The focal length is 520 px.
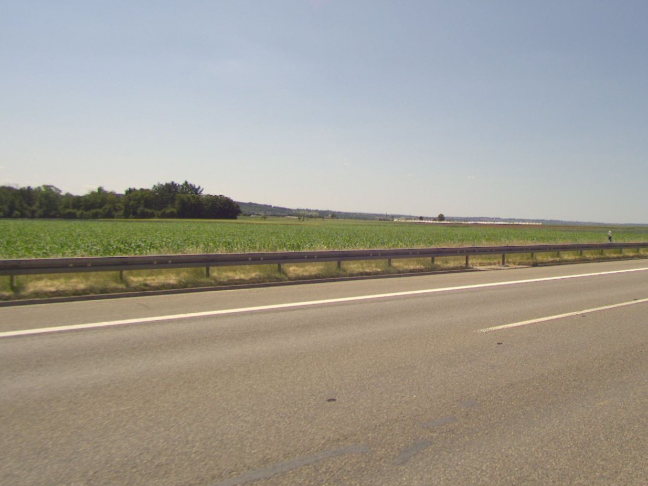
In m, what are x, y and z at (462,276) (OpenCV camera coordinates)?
(4.23, 0.98, 15.49)

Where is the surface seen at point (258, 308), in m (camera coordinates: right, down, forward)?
(-1.16, 1.15, 9.81)

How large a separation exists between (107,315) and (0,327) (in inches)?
57.6

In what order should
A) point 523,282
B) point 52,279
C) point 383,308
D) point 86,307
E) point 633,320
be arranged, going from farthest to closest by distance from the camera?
1. point 523,282
2. point 52,279
3. point 86,307
4. point 383,308
5. point 633,320

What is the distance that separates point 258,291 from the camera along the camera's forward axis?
491 inches

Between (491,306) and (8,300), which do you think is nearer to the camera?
(491,306)

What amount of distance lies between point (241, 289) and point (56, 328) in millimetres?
4681

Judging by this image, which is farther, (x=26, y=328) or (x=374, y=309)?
(x=374, y=309)

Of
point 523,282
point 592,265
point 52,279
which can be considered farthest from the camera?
point 592,265

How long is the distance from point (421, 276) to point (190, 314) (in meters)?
7.88

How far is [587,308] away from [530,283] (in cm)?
442

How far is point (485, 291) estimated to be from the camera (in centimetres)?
1168

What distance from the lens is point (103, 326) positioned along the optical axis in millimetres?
8178

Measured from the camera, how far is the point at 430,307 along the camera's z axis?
9572 millimetres

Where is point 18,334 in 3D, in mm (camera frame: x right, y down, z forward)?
(-4105, 1186, 7688)

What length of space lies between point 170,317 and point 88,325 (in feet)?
3.85

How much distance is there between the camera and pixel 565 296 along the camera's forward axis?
10.8m

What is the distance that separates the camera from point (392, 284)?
1347 centimetres

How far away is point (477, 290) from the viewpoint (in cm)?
1206

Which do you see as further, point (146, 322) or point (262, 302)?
point (262, 302)

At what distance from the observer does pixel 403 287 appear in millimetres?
12637

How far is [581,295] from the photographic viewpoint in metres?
11.0

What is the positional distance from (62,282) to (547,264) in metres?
16.9
